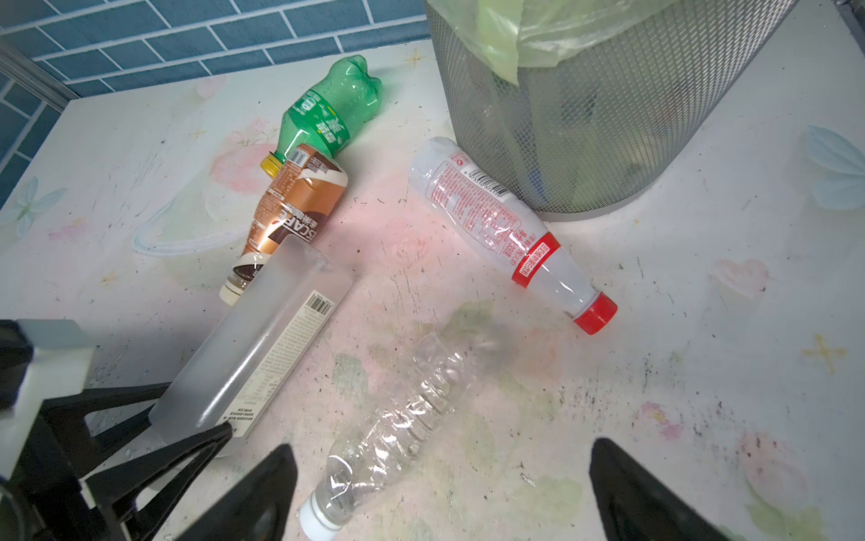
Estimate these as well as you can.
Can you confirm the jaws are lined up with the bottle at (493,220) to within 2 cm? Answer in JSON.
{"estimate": false}
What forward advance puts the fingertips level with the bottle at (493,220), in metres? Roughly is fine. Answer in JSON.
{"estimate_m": 0.18}
